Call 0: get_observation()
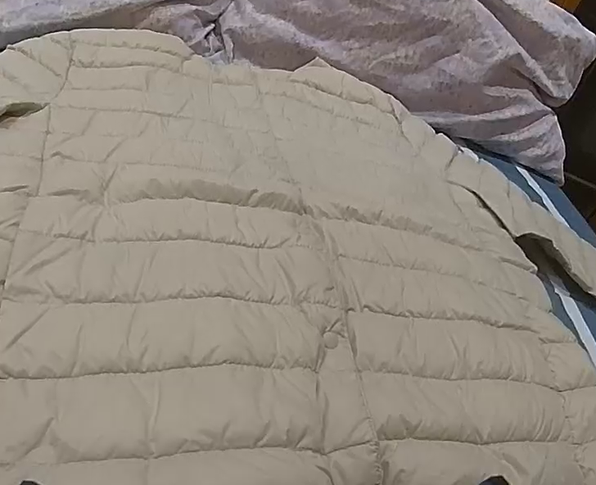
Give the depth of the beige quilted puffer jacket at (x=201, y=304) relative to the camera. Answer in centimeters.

That's 27.6 cm.

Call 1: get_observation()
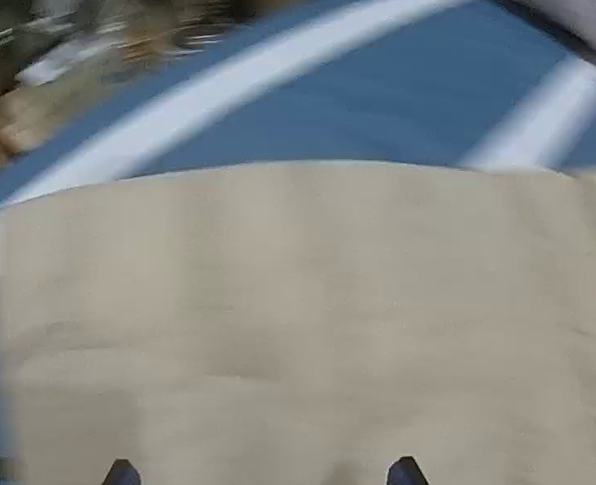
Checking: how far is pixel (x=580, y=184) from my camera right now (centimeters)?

21.8 cm.

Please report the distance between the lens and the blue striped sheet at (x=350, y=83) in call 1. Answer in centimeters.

Around 25.8 cm.

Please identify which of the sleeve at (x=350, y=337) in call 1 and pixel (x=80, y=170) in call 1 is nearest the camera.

The sleeve at (x=350, y=337) in call 1 sits closer.

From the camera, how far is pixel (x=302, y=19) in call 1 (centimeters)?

Its depth is about 29.3 cm.

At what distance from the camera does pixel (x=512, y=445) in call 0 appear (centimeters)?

That's 28.6 cm.

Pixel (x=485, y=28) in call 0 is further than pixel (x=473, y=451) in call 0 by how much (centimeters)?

By about 36.2 cm.

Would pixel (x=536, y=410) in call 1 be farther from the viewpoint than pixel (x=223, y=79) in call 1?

no

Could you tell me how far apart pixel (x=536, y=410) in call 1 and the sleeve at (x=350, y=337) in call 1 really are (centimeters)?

It's about 7.0 cm.

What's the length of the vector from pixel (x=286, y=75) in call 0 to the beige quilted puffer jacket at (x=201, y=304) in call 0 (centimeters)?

They're about 40.1 cm apart.

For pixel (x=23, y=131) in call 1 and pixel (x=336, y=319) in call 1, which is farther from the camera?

pixel (x=23, y=131) in call 1

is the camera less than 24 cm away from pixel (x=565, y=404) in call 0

no

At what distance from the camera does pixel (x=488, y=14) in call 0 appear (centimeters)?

Somewhere near 63.3 cm.

